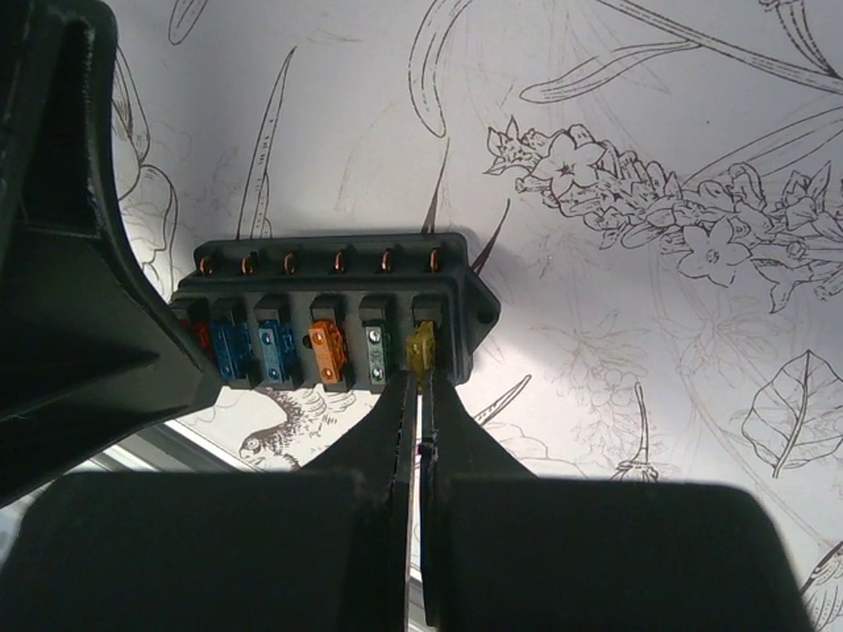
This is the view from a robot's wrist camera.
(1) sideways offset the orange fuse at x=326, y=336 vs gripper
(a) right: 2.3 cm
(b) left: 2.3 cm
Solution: b
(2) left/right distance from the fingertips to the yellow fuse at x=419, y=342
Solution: Right: 0.4 cm.
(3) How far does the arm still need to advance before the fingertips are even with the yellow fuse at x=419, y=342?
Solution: 0.6 cm.
